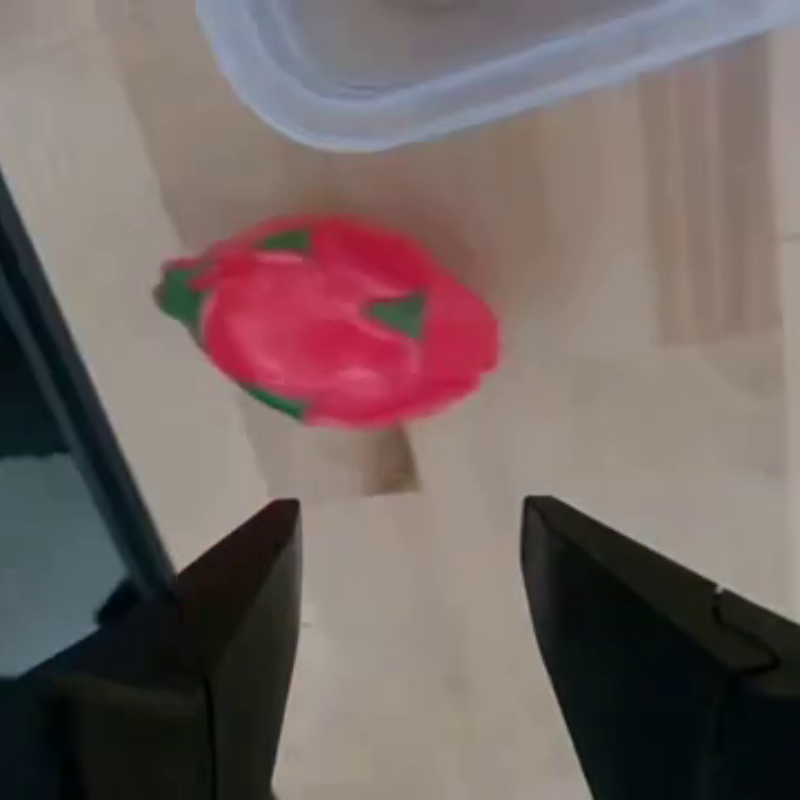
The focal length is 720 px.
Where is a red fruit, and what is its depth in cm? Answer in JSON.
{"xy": [325, 312], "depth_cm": 14.6}
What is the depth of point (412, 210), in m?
0.175
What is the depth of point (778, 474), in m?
0.183
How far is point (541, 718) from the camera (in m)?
0.239
